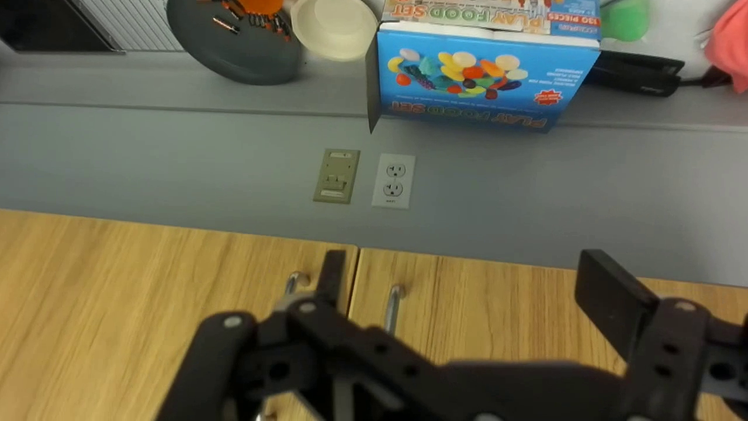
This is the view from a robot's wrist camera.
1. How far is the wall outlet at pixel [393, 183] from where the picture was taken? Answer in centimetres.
78.2 cm
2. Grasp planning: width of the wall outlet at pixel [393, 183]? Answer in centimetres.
6.7 cm
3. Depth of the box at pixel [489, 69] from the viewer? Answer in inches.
23.2 in
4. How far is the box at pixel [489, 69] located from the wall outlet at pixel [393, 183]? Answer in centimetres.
27.1 cm
